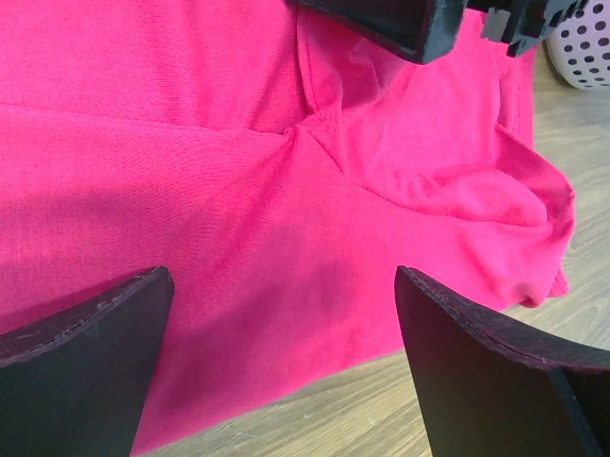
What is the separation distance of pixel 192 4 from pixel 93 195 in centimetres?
8.2

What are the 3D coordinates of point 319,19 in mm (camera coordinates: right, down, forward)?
(7, -92, 183)

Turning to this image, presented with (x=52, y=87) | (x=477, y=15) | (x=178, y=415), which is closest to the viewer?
(x=52, y=87)

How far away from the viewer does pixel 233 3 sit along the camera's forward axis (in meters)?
0.166

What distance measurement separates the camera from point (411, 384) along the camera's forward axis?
0.237 m

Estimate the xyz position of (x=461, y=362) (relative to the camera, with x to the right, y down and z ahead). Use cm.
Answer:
(3.5, 3.0, 9.4)

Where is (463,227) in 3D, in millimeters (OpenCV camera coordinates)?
(92, 0, 242)

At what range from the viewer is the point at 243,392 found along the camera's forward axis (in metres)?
0.165

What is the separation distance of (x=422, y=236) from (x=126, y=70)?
0.532ft

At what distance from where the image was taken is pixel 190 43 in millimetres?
157

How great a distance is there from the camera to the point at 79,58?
0.134m

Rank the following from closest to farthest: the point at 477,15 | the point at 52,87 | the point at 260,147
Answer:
the point at 52,87 < the point at 260,147 < the point at 477,15

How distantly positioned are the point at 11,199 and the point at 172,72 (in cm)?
7.0

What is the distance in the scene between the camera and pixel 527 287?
0.274 meters

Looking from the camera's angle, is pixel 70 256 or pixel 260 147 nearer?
pixel 70 256

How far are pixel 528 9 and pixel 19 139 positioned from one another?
0.156 m

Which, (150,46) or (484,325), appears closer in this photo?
(484,325)

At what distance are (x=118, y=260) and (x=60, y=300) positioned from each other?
21 mm

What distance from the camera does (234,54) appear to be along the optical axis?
16.7cm

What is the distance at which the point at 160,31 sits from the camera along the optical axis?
15.0 centimetres

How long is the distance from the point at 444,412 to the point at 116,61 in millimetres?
149

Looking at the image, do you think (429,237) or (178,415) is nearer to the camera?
(178,415)

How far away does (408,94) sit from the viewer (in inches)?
8.98
